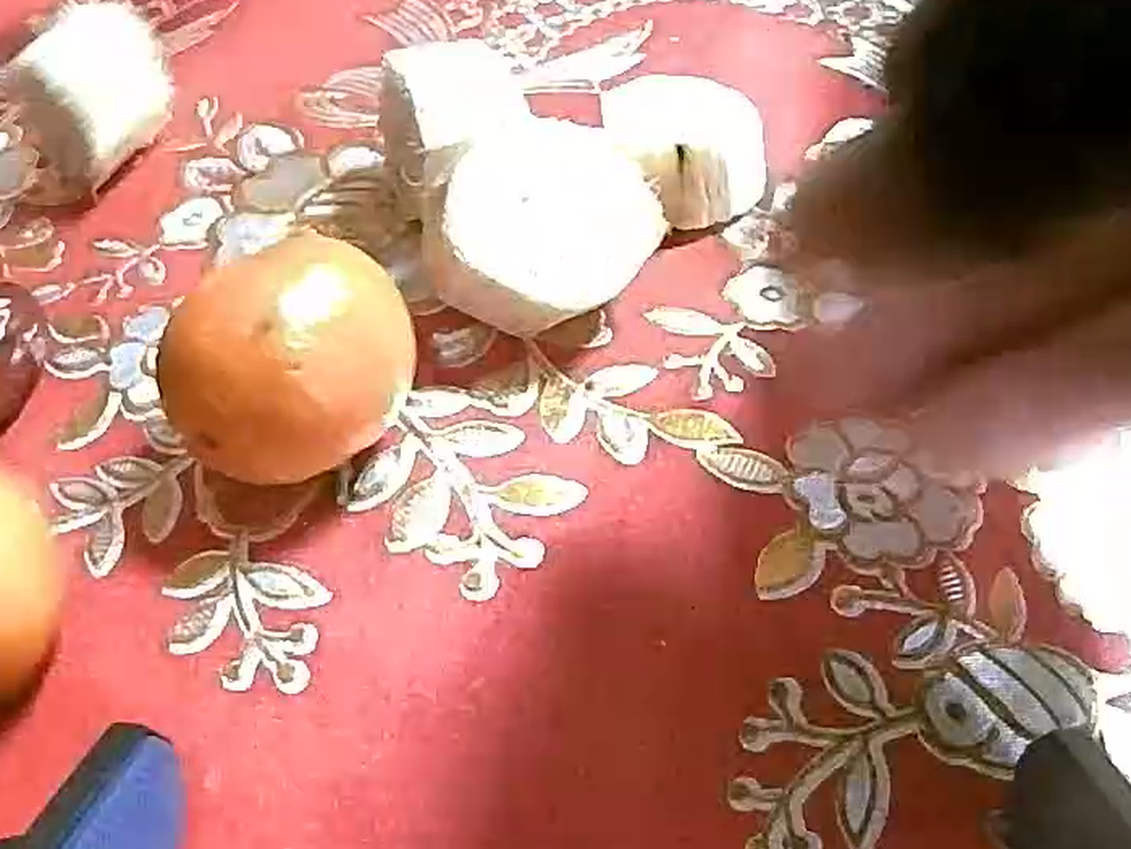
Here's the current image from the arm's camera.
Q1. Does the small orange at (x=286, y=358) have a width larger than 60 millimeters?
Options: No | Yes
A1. No

